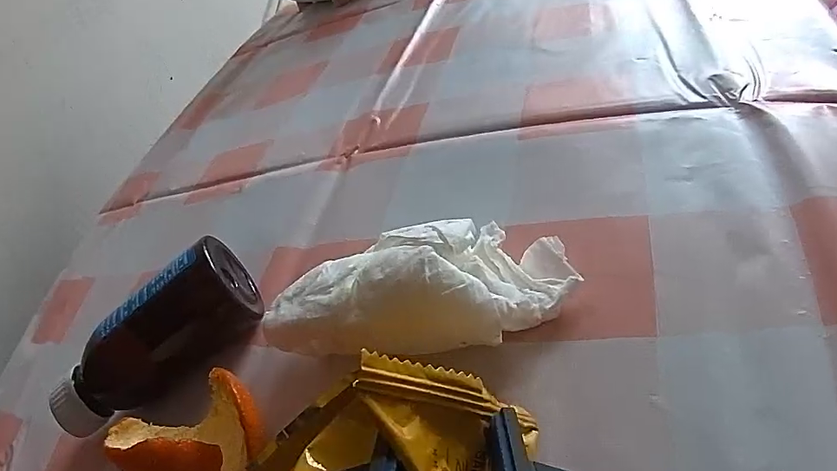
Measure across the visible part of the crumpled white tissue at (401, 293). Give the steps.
True size ≈ 10.9 cm
Edge pixels: (263, 317), (570, 265)
Size in pixels = √((570 - 263)² + (317 - 265)²) = 311 px
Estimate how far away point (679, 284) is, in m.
0.166
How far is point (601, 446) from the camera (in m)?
0.143
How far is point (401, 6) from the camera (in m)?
0.428
